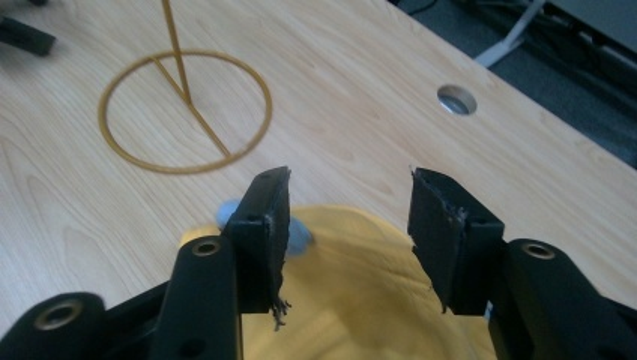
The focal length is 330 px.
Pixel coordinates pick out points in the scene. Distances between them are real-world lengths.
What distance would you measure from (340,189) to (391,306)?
11.0 cm

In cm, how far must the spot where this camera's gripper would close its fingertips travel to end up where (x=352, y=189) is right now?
19.3

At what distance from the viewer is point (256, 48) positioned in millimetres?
381

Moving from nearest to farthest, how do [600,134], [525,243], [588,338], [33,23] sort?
[588,338] < [525,243] < [33,23] < [600,134]

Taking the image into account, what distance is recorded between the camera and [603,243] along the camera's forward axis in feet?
1.037

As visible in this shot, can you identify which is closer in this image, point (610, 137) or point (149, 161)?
point (149, 161)

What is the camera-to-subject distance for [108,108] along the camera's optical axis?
30.8cm

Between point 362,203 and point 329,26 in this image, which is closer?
point 362,203

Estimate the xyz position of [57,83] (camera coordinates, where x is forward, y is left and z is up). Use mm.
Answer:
(314, 252, 94)

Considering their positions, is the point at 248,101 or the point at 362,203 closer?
the point at 362,203

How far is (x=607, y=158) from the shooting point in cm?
37.8

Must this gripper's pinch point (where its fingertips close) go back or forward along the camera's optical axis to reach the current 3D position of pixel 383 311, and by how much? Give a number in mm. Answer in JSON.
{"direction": "forward", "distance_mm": 131}

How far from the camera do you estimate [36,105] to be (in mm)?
298

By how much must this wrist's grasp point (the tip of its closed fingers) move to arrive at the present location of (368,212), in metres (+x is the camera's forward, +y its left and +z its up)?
(0.181, -0.037, -0.023)

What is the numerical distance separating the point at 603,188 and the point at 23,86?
1.963ft

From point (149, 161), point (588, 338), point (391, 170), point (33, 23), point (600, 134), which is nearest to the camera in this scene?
point (588, 338)

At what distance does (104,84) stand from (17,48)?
0.098m

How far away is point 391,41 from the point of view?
0.427 m

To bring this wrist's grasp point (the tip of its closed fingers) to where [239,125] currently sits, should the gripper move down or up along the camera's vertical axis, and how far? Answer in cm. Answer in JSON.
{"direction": "up", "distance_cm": 6.0}

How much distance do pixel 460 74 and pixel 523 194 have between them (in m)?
0.173

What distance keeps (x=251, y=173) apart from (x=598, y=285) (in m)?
0.330

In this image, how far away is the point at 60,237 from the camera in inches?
9.60

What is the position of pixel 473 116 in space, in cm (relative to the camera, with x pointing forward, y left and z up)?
(37.9, -18.2, 7.4)

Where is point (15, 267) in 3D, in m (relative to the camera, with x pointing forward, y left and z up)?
(0.229, 0.214, -0.062)

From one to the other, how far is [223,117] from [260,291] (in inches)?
10.79

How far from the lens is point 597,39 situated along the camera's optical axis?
61.86 inches

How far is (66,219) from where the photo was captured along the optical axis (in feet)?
0.824
